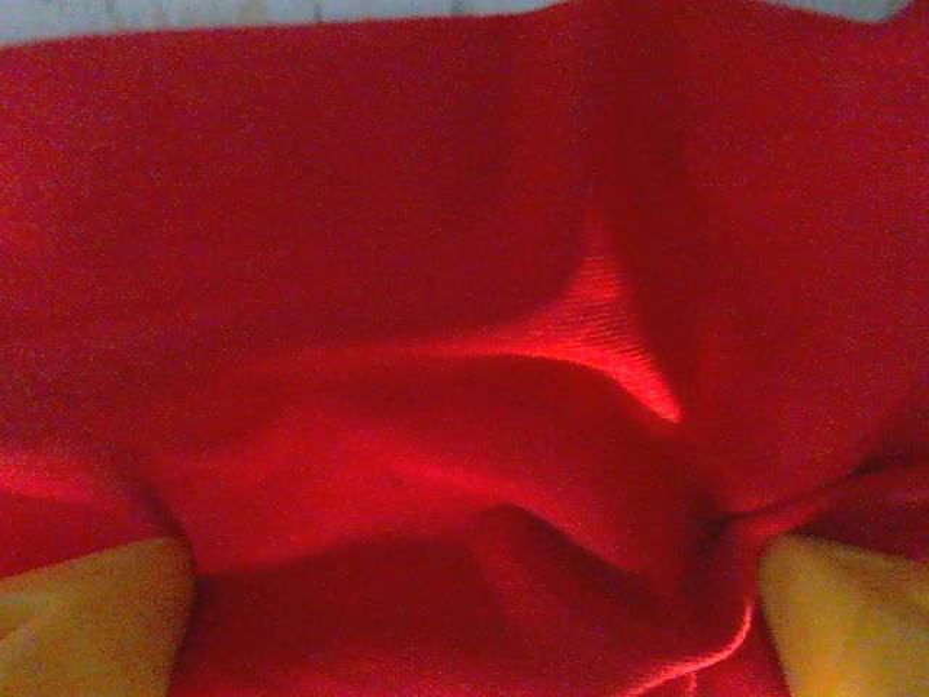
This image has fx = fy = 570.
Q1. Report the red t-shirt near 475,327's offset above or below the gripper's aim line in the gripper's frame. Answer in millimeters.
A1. 39 up

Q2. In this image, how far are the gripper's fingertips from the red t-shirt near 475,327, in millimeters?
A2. 40

